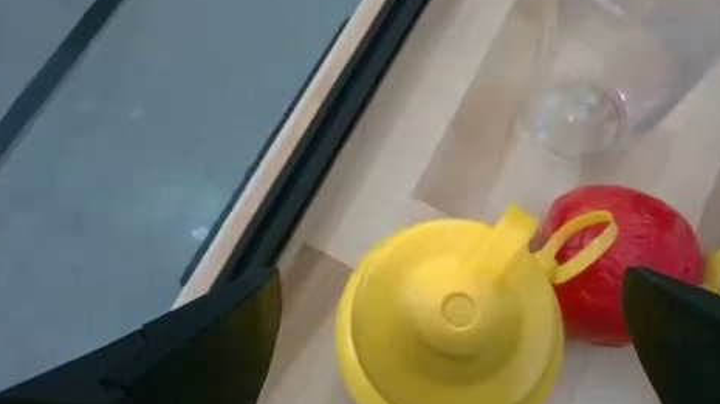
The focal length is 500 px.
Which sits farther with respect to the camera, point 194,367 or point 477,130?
point 477,130

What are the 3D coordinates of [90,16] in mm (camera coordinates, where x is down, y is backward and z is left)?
(-534, -1508, 768)

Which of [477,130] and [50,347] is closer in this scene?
[477,130]

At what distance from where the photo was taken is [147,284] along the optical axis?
1239mm

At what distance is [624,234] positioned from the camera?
20.8 centimetres

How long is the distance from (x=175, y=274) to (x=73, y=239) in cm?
29.1

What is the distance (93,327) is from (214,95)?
0.635 meters

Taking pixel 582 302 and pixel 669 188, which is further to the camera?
pixel 669 188

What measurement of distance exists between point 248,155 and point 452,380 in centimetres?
123.7

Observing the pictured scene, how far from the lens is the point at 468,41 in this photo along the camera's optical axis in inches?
13.08

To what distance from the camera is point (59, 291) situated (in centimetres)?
126.8

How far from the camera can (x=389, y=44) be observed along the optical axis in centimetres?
32.3

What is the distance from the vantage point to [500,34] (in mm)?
330

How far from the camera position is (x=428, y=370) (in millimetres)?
105

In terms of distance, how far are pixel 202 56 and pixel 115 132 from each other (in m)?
0.302

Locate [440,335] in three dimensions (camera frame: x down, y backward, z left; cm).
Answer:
(2.7, -9.9, -1.6)

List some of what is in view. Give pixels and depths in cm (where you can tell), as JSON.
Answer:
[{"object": "red round fruit", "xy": [626, 262]}, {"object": "yellow squeeze bottle", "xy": [449, 332], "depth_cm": 9.8}]

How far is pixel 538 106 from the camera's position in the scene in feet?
1.023
